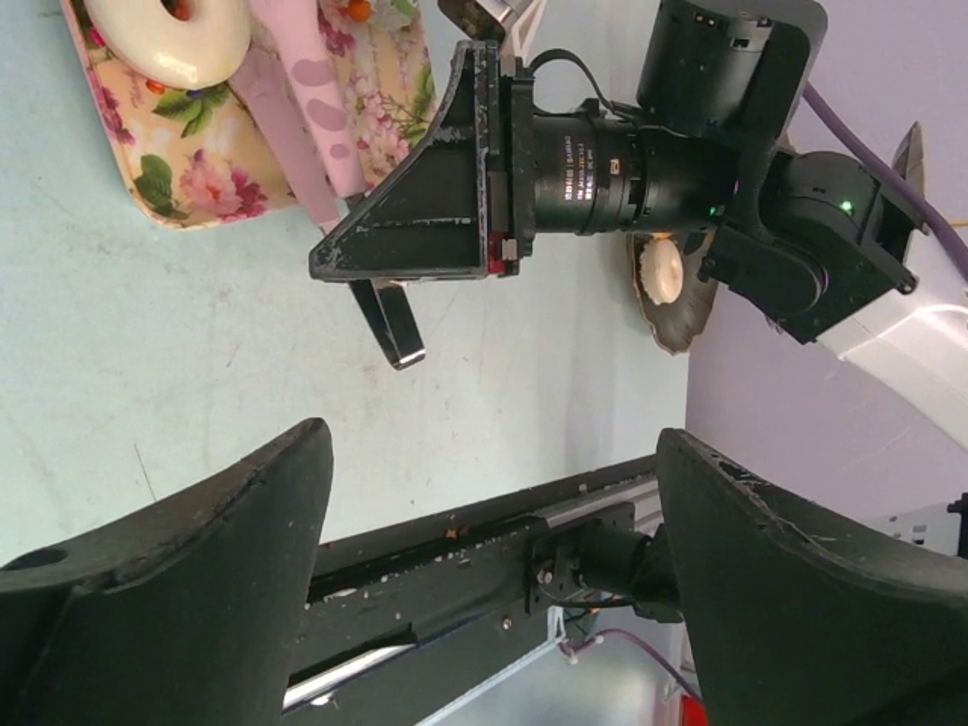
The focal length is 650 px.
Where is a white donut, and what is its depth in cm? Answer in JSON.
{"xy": [168, 38], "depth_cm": 27.5}
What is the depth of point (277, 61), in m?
0.31
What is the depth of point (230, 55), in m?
0.30
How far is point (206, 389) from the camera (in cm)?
33.5
